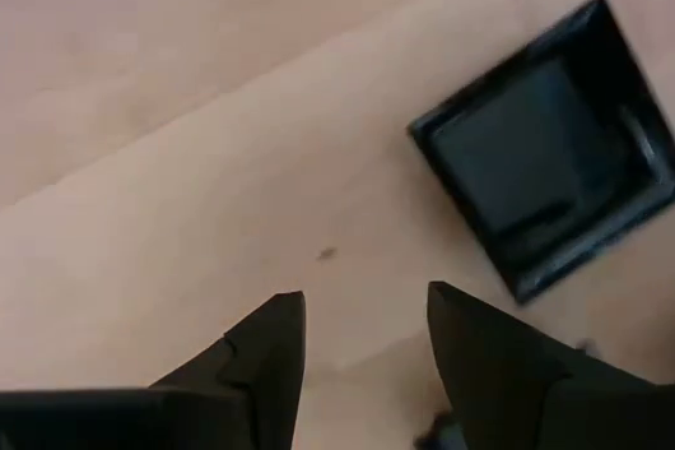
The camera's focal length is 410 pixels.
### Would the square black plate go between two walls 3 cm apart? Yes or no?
no

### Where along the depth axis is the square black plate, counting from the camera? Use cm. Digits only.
12.1

